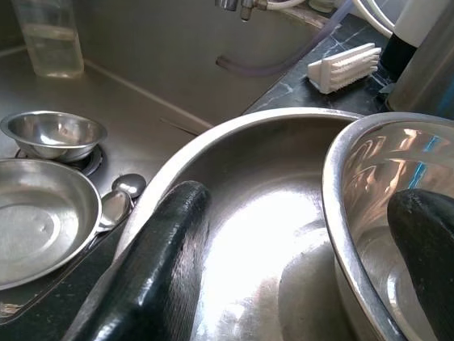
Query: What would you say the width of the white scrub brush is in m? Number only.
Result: 0.024
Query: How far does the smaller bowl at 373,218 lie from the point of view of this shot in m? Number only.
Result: 0.151
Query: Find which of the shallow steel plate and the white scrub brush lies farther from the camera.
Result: shallow steel plate
